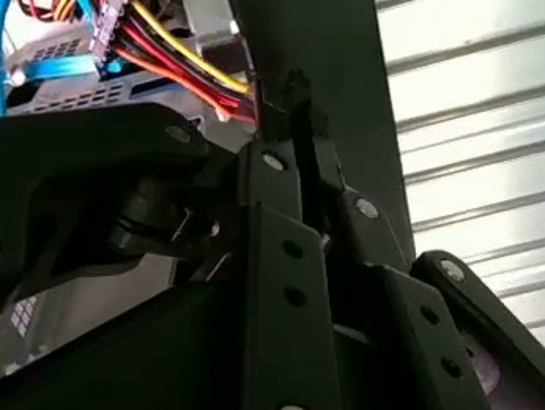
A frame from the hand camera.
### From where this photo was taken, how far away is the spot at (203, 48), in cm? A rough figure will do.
approx. 17cm

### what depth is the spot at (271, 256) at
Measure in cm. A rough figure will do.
approx. 9cm

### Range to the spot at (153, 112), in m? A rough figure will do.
approx. 0.12m

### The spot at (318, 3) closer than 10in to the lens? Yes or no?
yes

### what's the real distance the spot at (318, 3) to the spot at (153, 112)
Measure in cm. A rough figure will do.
approx. 7cm

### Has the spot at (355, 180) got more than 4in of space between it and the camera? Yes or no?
yes

